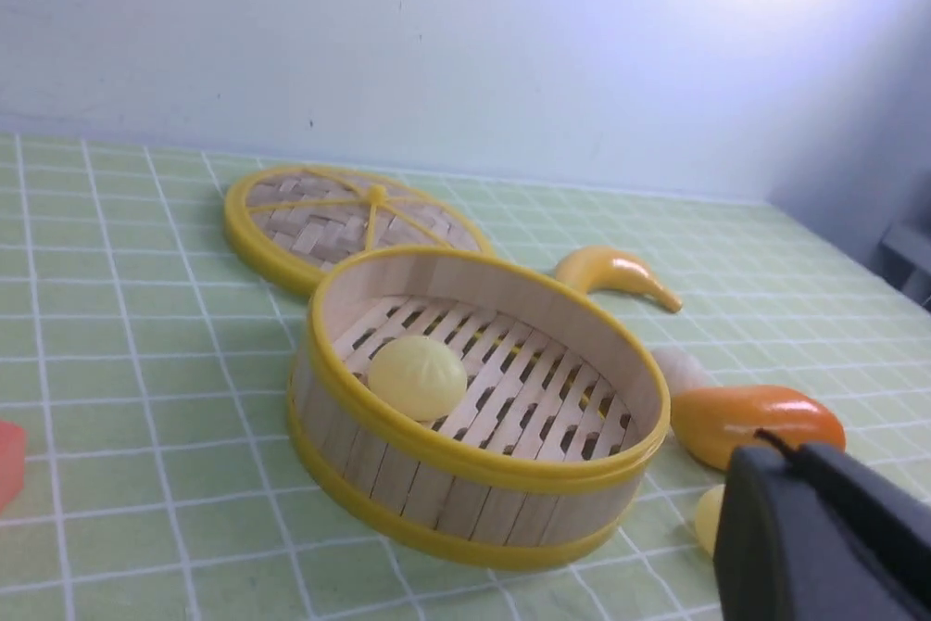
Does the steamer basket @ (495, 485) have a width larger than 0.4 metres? No
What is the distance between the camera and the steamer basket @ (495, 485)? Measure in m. 0.393
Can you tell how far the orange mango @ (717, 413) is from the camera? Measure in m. 0.531
